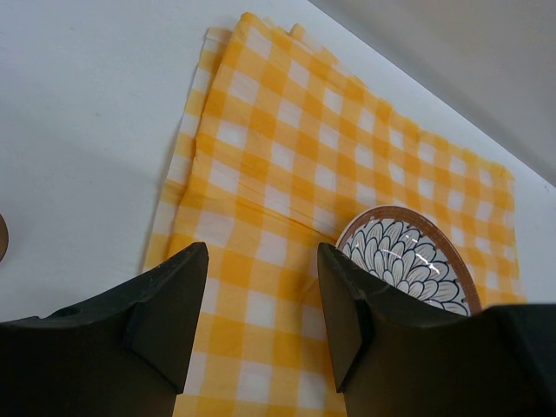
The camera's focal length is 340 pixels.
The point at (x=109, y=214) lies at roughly 231 mm from the camera.
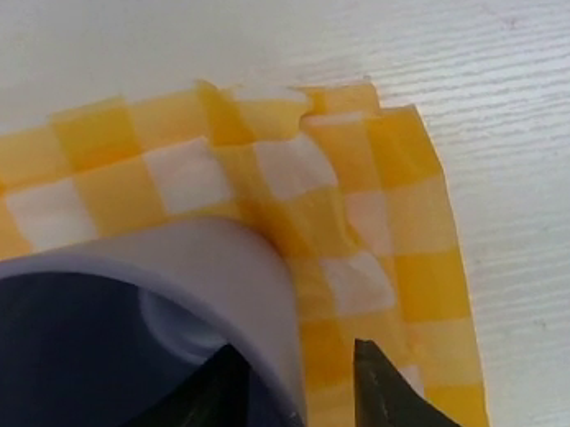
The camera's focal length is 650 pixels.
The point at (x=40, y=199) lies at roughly 232 mm from the camera.
